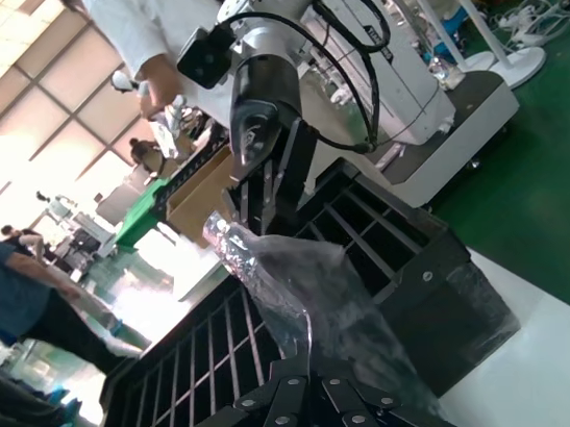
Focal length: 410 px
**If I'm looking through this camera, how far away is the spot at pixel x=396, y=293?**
1.2 feet

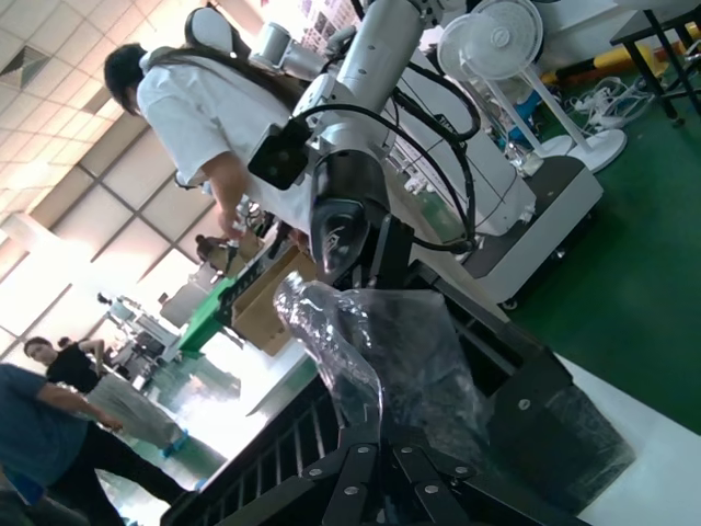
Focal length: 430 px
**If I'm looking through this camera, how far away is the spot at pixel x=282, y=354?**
4.2 feet

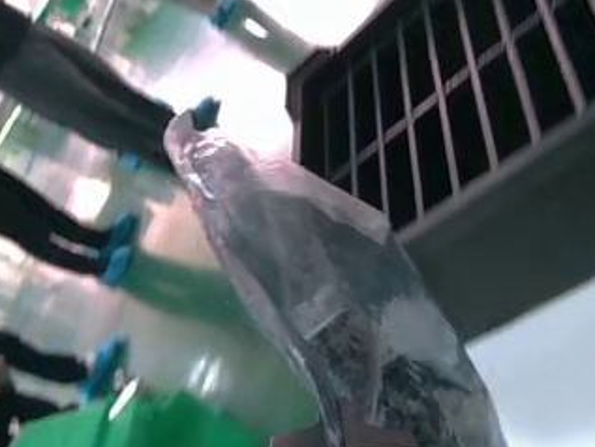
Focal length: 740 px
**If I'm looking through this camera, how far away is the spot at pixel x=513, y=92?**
2.0 feet

